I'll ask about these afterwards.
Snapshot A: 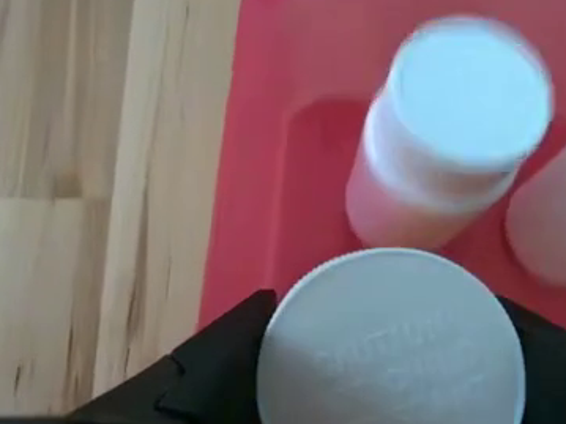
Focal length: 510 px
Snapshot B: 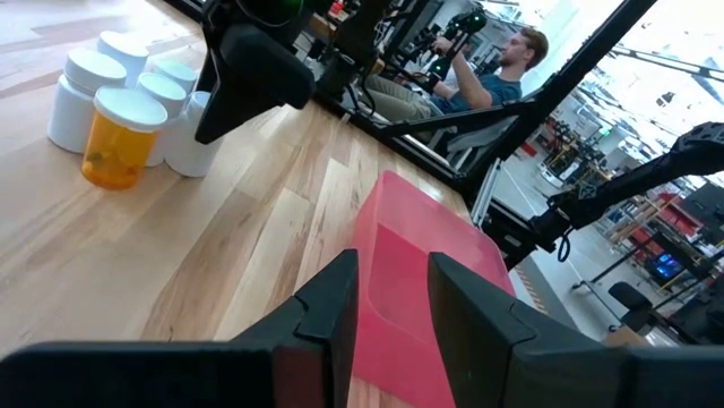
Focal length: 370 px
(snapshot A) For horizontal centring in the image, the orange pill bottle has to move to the left.
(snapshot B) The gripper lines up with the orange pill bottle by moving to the left.
